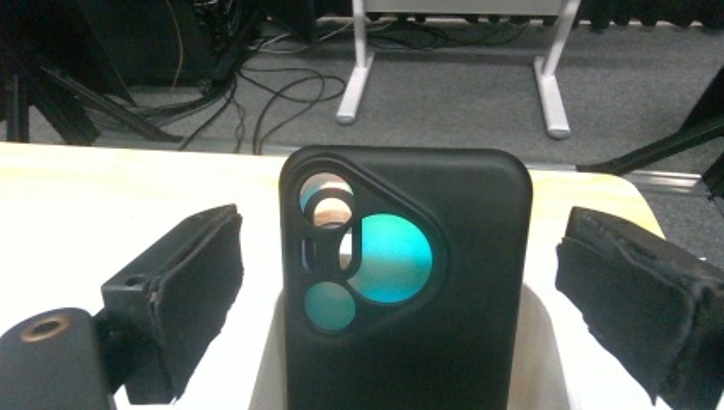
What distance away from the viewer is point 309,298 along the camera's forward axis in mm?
121

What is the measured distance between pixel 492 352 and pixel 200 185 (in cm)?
29.4

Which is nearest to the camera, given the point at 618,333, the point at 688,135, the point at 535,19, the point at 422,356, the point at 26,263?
the point at 618,333

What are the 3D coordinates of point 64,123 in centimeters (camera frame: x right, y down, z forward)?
(-102.8, -27.7, 127.3)

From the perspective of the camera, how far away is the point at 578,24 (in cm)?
176.6

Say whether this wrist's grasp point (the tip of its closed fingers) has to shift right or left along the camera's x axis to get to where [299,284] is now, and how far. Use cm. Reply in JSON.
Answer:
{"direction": "left", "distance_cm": 2.9}

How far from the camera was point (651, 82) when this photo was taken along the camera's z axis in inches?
57.27

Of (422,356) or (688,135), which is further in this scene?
(688,135)

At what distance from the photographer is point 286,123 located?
1.398m

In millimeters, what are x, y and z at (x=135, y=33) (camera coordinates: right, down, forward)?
(-765, -579, 1249)

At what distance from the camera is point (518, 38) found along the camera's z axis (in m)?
1.721

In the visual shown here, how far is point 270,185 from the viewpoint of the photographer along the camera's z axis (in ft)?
1.083

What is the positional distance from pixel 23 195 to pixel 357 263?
376 millimetres

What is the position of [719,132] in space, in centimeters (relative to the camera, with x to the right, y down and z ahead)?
(91.3, -18.2, 94.2)

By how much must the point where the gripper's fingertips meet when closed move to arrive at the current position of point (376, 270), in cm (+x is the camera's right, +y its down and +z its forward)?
(-0.4, 1.4, 0.4)

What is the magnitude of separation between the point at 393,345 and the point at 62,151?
419mm

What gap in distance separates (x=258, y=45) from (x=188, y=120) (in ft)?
1.904

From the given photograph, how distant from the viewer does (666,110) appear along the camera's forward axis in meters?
1.350

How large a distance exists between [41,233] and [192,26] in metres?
1.226

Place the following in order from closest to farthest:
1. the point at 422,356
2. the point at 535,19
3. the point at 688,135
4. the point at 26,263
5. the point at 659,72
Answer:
1. the point at 422,356
2. the point at 26,263
3. the point at 688,135
4. the point at 659,72
5. the point at 535,19

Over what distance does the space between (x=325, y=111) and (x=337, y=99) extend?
0.088m

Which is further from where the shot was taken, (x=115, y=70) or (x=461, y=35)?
(x=461, y=35)

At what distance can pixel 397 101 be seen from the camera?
1.451 metres

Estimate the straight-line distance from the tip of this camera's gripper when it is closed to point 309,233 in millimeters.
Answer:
25

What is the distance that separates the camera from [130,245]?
26.9cm

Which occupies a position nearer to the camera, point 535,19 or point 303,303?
point 303,303

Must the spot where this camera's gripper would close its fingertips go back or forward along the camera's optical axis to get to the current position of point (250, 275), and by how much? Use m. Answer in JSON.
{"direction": "forward", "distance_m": 0.135}
